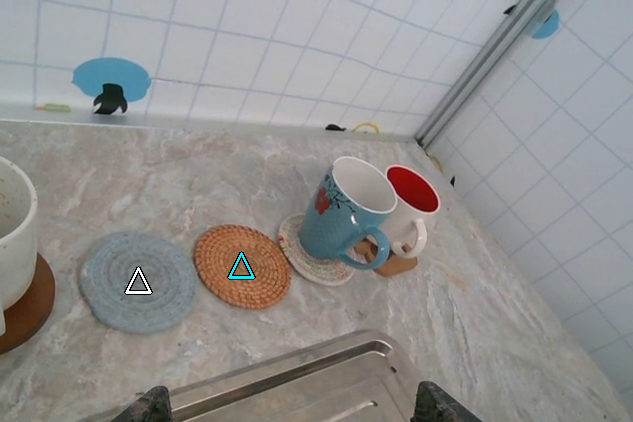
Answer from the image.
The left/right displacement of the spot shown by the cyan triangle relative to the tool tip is 5.0 cm left.
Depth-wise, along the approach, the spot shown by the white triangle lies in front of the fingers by 26.2 cm.
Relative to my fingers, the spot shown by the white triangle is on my left.
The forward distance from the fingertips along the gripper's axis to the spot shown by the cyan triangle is 32.7 cm.
